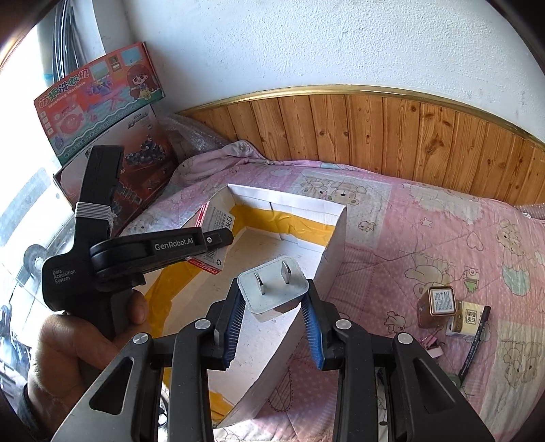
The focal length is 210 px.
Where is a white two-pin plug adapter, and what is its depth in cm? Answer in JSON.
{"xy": [273, 289], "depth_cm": 10.2}
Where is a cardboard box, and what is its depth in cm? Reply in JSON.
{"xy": [336, 234], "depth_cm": 25.3}
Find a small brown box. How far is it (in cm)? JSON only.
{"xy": [438, 306], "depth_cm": 20.2}
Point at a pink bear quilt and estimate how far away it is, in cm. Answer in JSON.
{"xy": [426, 237], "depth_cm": 33.0}
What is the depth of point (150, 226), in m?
0.575
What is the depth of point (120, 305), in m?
0.112
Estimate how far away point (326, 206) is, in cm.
28.6
